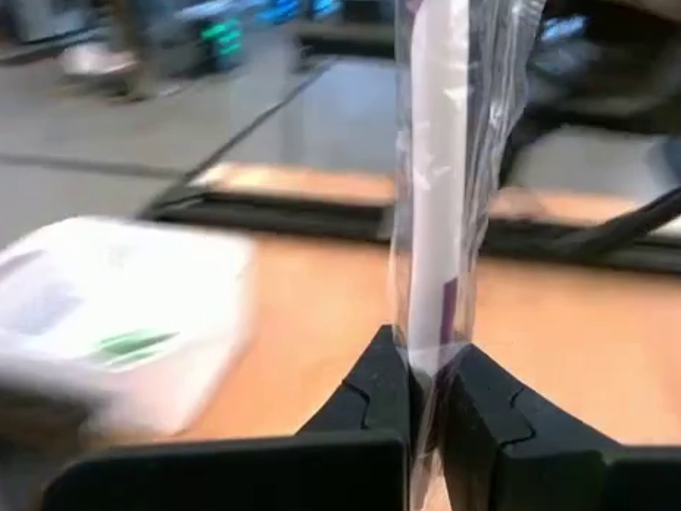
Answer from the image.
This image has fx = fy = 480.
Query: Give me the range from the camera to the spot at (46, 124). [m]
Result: 3.571 meters
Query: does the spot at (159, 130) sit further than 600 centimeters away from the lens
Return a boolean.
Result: false
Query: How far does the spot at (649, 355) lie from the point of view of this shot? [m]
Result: 0.385 meters
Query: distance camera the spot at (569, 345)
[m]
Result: 0.400 meters
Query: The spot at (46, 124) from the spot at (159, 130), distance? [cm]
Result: 88.4 centimeters
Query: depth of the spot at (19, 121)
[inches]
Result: 143.3 inches
